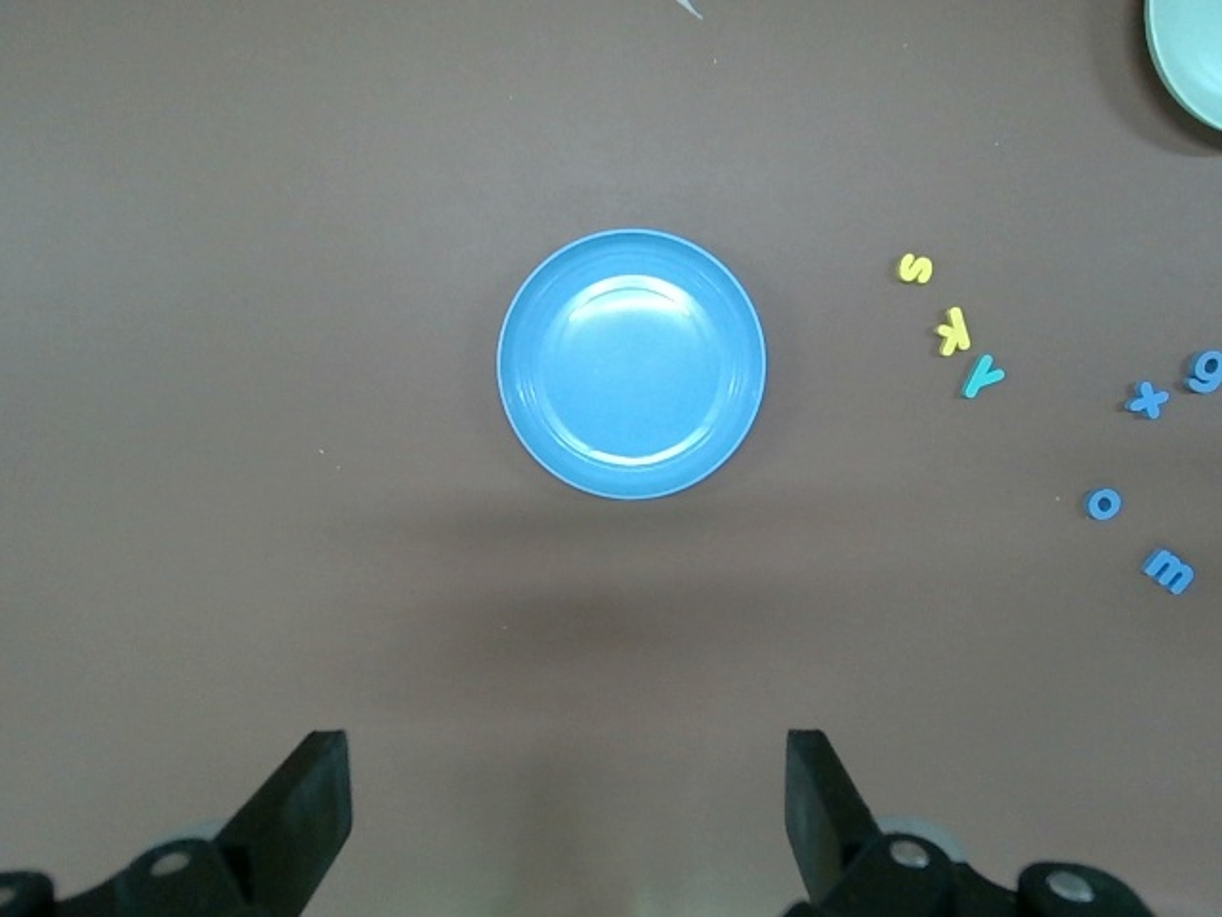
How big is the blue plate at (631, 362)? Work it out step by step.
Physical size: about 19.6 cm
Opposite edges: (632, 230), (632, 497)
Size in pixels = 497 - 230 = 267 px
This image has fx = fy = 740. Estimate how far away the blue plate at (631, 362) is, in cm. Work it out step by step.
Depth = focal length * physical size / size in pixels = 740 * 19.6 / 267 = 54.3 cm
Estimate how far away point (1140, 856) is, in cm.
63.7
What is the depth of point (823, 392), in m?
0.571
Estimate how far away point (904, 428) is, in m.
0.576
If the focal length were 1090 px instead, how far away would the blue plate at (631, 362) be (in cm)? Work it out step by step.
Depth = focal length * physical size / size in pixels = 1090 * 19.6 / 267 = 80.0 cm
